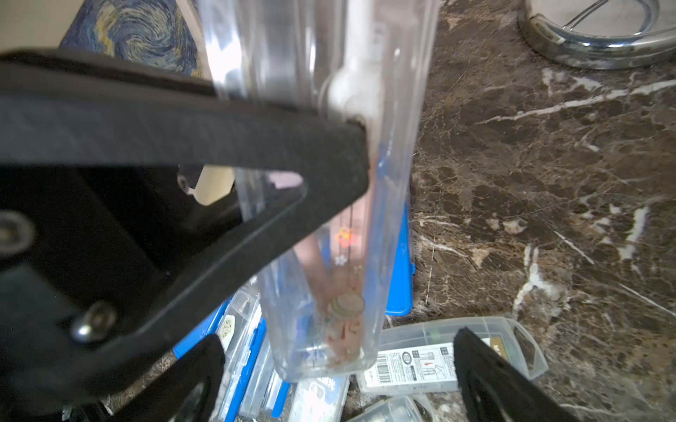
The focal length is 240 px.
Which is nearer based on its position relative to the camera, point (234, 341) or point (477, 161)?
point (477, 161)

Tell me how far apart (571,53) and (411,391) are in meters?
0.299

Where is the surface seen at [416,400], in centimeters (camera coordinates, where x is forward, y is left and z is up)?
(20.3, -6.8, -15.3)

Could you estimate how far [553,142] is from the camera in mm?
201

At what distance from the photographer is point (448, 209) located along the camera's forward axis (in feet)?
0.736

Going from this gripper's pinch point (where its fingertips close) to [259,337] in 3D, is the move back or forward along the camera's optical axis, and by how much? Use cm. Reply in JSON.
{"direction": "forward", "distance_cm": 12.7}

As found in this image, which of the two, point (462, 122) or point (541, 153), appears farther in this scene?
point (462, 122)

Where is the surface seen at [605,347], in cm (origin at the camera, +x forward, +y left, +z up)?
(16.2, -18.5, -8.9)

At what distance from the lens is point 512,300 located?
189 mm

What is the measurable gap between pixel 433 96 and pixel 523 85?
79 millimetres

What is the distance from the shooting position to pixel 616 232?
0.566 feet

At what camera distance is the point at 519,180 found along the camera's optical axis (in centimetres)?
20.6

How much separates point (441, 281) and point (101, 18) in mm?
354

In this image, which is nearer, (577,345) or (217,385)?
(217,385)

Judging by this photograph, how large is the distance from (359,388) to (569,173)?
243mm

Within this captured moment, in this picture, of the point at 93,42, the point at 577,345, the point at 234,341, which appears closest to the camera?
the point at 577,345

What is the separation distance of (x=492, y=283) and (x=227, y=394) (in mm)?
261

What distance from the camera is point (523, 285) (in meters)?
0.189

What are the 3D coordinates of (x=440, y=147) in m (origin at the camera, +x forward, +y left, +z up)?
(0.241, -0.106, 0.059)

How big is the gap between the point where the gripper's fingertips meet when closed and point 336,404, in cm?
14.3

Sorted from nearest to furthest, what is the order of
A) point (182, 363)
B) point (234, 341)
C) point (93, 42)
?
point (182, 363), point (93, 42), point (234, 341)

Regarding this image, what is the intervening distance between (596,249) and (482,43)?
0.678 feet

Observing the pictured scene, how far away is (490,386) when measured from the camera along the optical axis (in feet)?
0.233

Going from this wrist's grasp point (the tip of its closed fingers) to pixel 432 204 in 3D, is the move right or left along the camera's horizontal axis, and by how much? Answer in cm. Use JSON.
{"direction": "right", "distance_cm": 9.3}

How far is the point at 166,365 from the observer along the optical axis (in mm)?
325

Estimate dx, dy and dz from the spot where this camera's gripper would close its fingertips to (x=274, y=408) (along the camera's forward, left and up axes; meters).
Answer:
(0.109, 0.055, -0.110)

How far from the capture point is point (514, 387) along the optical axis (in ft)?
0.208
